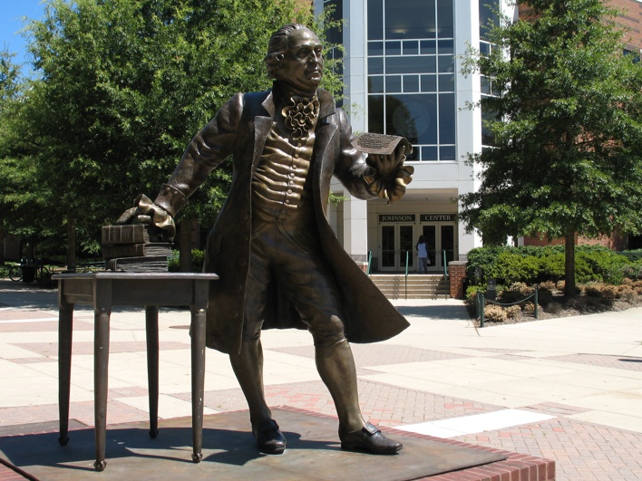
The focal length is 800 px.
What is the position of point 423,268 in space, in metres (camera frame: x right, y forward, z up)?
(4.35, 33.61, -1.19)

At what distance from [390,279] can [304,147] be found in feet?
83.2

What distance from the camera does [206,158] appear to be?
4274mm

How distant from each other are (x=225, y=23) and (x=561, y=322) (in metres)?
10.9

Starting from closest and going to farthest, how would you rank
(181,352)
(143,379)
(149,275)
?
(149,275)
(143,379)
(181,352)

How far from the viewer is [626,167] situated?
19.8 m

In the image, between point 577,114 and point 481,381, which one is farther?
point 577,114

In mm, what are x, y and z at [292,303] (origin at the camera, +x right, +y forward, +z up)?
(-154, 4313, -338)

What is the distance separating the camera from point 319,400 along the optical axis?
26.7 feet

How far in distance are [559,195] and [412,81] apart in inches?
514

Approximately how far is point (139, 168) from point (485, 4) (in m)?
17.7

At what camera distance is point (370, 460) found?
3.92 metres

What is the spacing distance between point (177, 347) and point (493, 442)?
25.0 feet

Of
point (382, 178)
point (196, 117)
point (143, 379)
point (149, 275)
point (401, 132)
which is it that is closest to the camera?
point (149, 275)

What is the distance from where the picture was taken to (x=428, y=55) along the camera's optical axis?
31.5 meters

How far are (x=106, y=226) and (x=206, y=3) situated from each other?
57.1ft

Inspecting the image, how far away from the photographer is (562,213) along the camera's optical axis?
734 inches

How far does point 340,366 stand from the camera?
4.13 m

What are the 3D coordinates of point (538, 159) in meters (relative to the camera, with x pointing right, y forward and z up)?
(5.52, 20.11, 2.05)

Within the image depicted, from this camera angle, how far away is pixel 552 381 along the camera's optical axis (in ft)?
32.4

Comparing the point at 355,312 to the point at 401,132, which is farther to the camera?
the point at 401,132

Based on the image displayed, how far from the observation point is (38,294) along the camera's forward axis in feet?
87.1

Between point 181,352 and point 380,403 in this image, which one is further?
point 181,352
